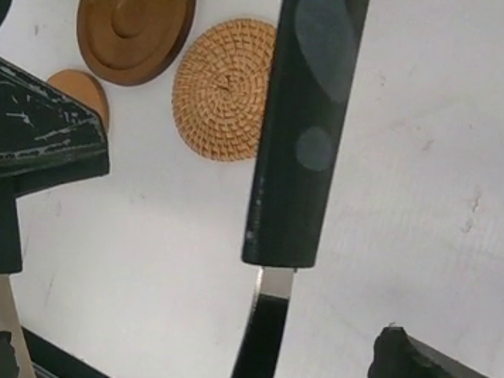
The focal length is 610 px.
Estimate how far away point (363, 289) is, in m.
0.37
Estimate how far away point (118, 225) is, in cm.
48.2
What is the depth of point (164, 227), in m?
0.46
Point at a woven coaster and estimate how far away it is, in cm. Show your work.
Location: (220, 89)
Opposite edges: (209, 157), (230, 20)
Apparent size = √((230 - 209)² + (157 - 20)²) = 139 px
True size ≈ 9.5 cm
Distance = focal length · true size / apparent size = 610 · 9.5 / 139 = 41.7 cm
